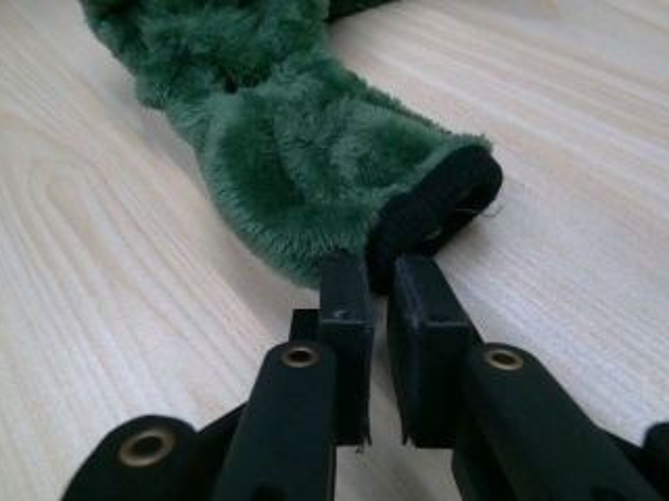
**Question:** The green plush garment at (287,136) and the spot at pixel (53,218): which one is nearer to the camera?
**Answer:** the green plush garment at (287,136)

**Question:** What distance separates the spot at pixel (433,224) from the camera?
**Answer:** roughly 9.5 cm

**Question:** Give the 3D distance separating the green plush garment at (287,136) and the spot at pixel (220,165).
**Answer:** roughly 1.8 cm

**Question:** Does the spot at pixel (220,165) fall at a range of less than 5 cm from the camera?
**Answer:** no

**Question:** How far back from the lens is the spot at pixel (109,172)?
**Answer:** roughly 16.3 cm

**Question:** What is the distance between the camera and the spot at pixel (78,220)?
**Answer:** roughly 15.5 cm

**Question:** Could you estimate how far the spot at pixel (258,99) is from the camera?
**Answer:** roughly 11.8 cm

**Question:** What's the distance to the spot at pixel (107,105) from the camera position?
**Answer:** roughly 18.0 cm

